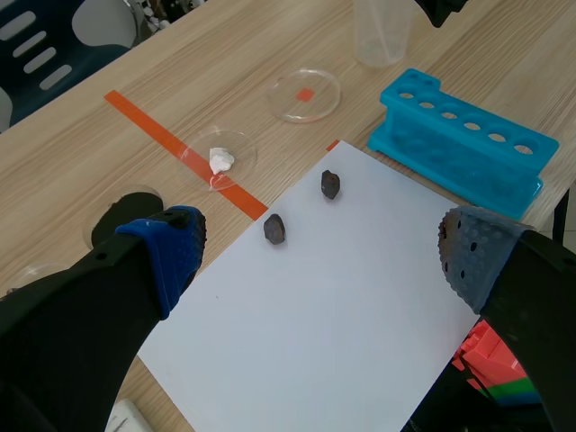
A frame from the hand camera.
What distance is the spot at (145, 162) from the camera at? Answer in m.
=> about 0.42 m
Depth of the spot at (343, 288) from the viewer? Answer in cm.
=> about 31 cm
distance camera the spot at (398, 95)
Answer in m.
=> about 0.33 m
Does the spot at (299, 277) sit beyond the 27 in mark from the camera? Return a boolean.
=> false
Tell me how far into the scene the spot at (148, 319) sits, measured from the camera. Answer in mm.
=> about 95 mm
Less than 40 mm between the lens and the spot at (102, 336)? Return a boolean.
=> false
